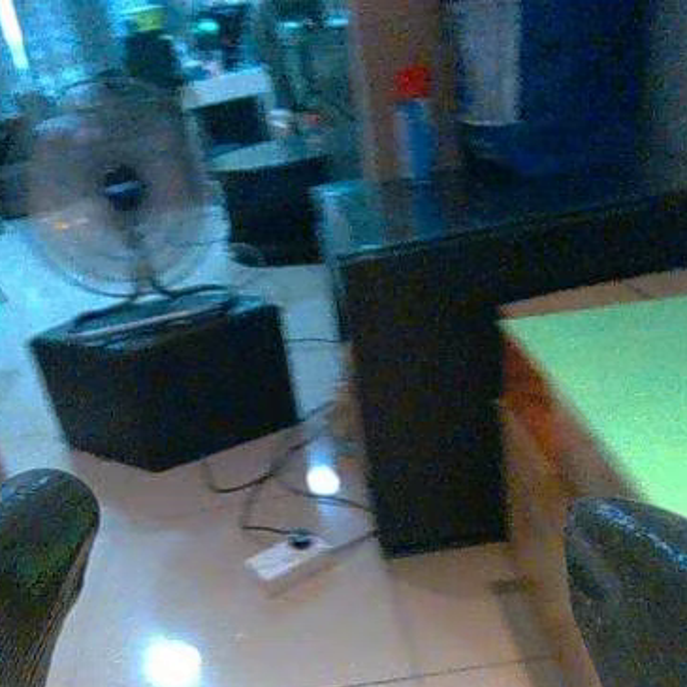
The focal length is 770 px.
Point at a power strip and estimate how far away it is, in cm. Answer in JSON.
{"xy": [298, 556], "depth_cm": 127.0}
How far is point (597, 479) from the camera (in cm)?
56.0
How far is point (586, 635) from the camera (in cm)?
9.6
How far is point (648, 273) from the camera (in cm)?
102.9
